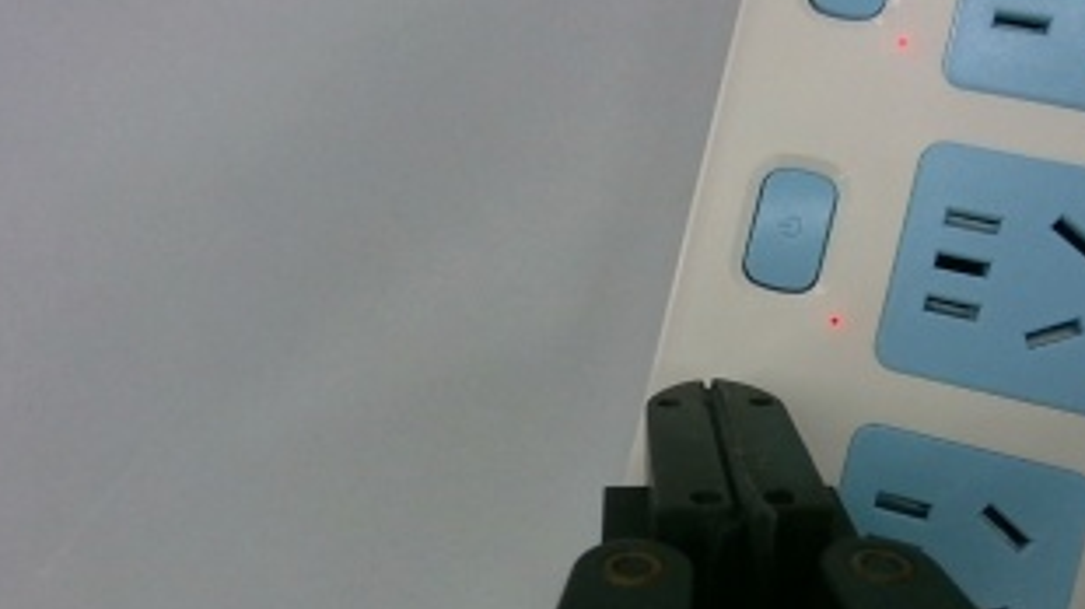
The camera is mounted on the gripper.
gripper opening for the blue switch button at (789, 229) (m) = 0.010
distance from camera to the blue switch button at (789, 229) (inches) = 4.5
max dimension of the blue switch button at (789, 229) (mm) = 18
